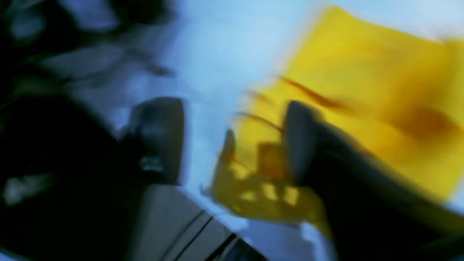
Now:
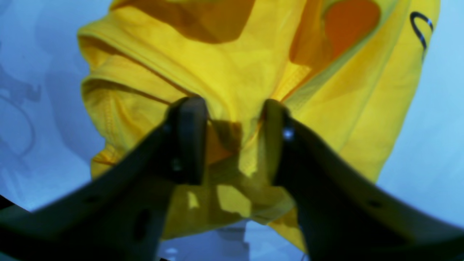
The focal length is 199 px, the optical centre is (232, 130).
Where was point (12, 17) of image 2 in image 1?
[187, 60]
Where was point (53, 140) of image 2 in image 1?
[188, 135]
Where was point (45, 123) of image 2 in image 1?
[187, 124]
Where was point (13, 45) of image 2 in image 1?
[183, 76]
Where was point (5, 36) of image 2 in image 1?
[180, 70]
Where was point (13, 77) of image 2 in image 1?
[178, 94]
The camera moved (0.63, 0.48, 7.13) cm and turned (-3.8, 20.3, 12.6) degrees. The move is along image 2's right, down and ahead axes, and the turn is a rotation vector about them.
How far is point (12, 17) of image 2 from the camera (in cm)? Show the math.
In image 1: (187, 60)
Lens distortion: too large to triangulate
Depth by eye ≈ 16.3 cm
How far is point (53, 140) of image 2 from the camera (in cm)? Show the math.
In image 1: (188, 135)
Lens distortion: small
Without the rotation = (188, 135) rotated by (3.8, -20.3, -12.6) degrees = (106, 141)
Parallax in x = 106 - 53 = 53 px
Pixels from centre = 106 - 232 = -126 px
Depth = (focal length × move right - pixels from centre × move ahead) / parallax = (199 × 0.63 - (-126) × 7.13) / 53 = (125.37 - (-898.38)) / 53 = 1023.75 / 53 = 19.3 cm
